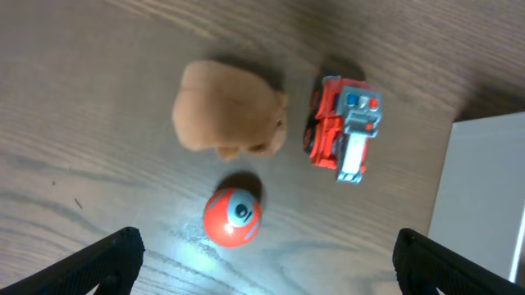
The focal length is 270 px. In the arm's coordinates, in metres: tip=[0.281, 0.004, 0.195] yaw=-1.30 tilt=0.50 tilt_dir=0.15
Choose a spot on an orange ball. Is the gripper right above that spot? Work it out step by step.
Orange ball: at (232, 209)
Going straight down, the gripper lands at: (250, 184)
Error right in the picture: about -0.018 m
Error up in the picture: about -0.018 m
Picture right, in the arm's axes = (cos(yaw), sin(yaw)) = (cos(-1.30), sin(-1.30)) = (0.267, -0.964)
Picture up, in the arm's axes = (-sin(yaw), cos(yaw)) = (0.964, 0.267)
Move = error right * picture right + error up * picture up = -0.018 * (0.267, -0.964) + (-0.018) * (0.964, 0.267) = (-0.022, 0.013) m
Goal = tip + move = (0.281, 0.004) + (-0.022, 0.013) = (0.259, 0.017) m
Length of the move = sqrt((-0.022)^2 + 0.013^2) = 0.026 m
Lined up (within 0.02 m)? 0.026 >= 0.02, so no
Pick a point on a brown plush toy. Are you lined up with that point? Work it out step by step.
Brown plush toy: at (230, 118)
Going straight down, the gripper lands at: (250, 184)
Error right in the picture: about -0.018 m
Error up in the picture: about 0.061 m
Picture right, in the arm's axes = (cos(yaw), sin(yaw)) = (cos(-1.30), sin(-1.30)) = (0.267, -0.964)
Picture up, in the arm's axes = (-sin(yaw), cos(yaw)) = (0.964, 0.267)
Move = error right * picture right + error up * picture up = -0.018 * (0.267, -0.964) + 0.061 * (0.964, 0.267) = (0.054, 0.034) m
Goal = tip + move = (0.281, 0.004) + (0.054, 0.034) = (0.335, 0.038) m
Length of the move = sqrt(0.054^2 + 0.034^2) = 0.064 m
Lined up (within 0.02 m)? 0.064 >= 0.02, so no
